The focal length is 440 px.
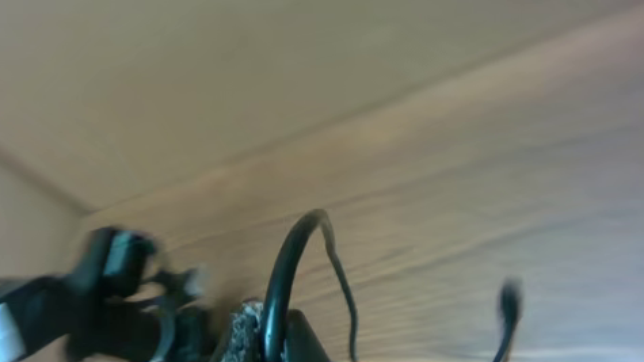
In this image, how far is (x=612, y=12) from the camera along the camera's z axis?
53.9 cm

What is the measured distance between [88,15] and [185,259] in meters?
0.409

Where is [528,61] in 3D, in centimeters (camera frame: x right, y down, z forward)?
(25.5, -14.9, 56.8)

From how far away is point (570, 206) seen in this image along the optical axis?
0.445 meters

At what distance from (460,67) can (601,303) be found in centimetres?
34.7

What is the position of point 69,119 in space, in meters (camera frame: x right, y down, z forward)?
(-0.465, -0.112, 0.765)

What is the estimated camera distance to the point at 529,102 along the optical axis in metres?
0.534

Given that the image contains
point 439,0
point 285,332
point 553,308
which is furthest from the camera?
point 439,0

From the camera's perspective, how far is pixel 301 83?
660 millimetres

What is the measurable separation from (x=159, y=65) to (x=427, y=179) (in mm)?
429

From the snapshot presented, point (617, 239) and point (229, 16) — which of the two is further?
point (229, 16)

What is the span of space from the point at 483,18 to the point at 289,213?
14.34 inches

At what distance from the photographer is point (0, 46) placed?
0.637 metres

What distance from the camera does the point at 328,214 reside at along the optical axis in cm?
60.8

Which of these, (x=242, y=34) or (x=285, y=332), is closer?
(x=285, y=332)

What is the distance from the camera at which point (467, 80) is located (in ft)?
1.987

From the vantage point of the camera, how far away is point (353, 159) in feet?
2.105

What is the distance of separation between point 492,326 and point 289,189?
0.354 metres

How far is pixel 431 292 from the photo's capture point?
473 mm

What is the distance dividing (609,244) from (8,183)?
109.3 centimetres

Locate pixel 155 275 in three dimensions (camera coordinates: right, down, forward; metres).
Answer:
(-0.212, 0.120, 0.543)

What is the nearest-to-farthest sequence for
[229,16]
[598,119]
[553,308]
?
[553,308], [598,119], [229,16]

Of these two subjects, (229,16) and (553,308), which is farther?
(229,16)
